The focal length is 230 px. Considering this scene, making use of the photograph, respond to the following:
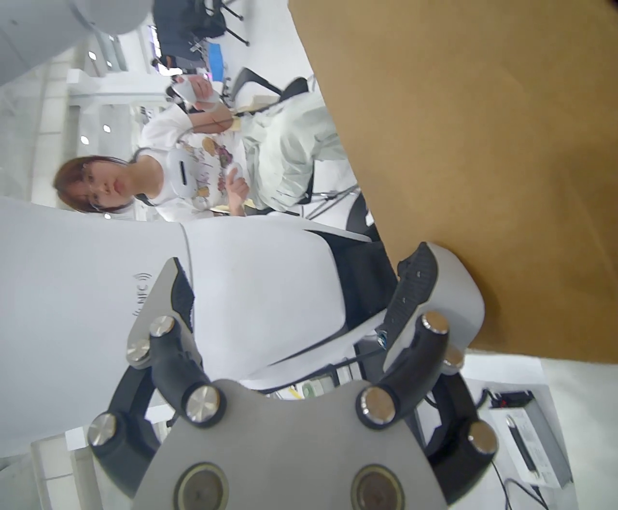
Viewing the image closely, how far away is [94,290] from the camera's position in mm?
181

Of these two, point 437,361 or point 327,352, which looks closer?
point 437,361

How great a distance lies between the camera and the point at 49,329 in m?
0.157

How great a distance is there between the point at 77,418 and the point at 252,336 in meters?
0.161

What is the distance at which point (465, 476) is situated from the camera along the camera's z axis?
0.161ft

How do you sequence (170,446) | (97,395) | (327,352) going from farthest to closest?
(327,352) → (97,395) → (170,446)

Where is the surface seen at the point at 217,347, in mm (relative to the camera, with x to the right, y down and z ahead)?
(-77, 97, 216)

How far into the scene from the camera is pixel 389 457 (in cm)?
4.7

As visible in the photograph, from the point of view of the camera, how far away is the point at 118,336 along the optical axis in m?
0.180

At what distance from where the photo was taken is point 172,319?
0.079 m

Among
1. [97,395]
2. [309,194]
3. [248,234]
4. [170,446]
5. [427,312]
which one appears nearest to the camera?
[170,446]

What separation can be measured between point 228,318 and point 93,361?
108 millimetres

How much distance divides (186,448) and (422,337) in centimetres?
6.8

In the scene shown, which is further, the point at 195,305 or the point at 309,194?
the point at 309,194

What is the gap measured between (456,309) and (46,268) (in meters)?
0.271

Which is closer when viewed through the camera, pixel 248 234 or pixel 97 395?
pixel 97 395

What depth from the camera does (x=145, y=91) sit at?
4400 mm

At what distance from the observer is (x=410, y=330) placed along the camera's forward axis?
74mm

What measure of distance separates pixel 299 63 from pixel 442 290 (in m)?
1.985

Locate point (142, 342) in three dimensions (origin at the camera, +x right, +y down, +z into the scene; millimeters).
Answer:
(-53, 33, 76)

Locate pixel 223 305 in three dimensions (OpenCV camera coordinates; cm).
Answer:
(-7.3, 6.0, 22.5)

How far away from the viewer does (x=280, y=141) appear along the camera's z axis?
59.4 centimetres

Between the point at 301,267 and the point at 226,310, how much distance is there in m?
0.100
